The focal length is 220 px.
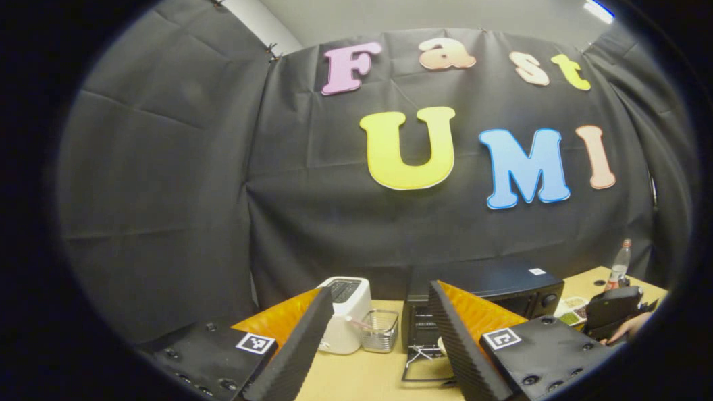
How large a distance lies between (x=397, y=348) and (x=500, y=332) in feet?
1.722

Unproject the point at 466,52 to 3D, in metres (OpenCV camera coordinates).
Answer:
(0.504, -0.795, 0.686)

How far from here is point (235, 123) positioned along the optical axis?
762 mm

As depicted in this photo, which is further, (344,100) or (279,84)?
(279,84)

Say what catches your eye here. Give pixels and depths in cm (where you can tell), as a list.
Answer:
- small clear container [379,331]
- bottle [620,266]
- white toaster [344,310]: 40.2 cm

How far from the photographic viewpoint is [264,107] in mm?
907

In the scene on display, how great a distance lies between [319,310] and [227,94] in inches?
39.90

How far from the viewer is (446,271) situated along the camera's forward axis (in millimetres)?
513

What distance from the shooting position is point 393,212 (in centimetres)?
71.6

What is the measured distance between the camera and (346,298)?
464mm

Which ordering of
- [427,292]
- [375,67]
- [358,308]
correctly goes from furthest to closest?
[375,67], [358,308], [427,292]

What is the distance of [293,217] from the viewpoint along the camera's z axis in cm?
79.4

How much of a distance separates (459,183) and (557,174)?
1.401 feet

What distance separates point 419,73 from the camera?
74.5 cm

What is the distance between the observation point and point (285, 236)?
809 millimetres

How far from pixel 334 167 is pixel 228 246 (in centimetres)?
52.3

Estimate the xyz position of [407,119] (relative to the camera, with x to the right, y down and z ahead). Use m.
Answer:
(0.187, -0.342, 0.737)
